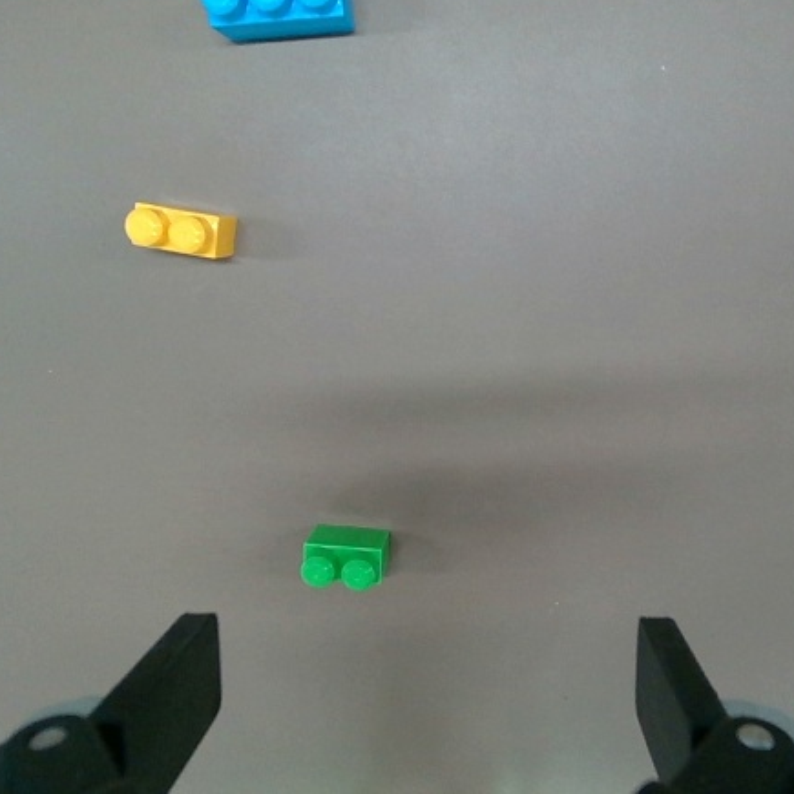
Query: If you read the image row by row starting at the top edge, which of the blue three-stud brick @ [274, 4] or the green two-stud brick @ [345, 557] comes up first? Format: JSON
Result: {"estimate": "the blue three-stud brick"}
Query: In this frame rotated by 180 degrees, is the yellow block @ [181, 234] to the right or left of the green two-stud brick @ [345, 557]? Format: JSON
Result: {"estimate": "right"}
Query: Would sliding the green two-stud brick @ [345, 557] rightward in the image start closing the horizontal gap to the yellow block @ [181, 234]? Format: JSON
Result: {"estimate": "no"}
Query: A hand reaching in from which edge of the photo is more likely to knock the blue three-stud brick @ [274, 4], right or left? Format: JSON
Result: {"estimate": "left"}
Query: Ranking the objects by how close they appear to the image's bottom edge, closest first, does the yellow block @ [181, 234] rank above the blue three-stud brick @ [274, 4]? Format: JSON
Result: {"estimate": "yes"}
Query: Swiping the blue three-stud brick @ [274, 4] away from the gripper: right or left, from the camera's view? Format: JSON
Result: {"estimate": "left"}
